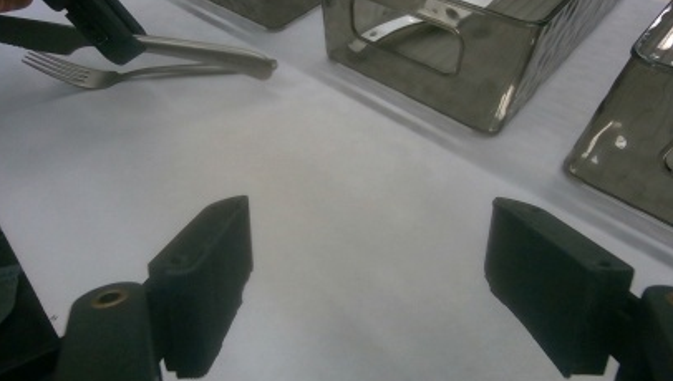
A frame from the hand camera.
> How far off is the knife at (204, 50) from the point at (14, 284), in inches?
8.4 inches
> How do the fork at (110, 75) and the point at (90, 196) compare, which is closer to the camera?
It looks like the point at (90, 196) is nearer.
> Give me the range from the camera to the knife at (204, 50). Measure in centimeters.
25.4 centimeters from the camera.
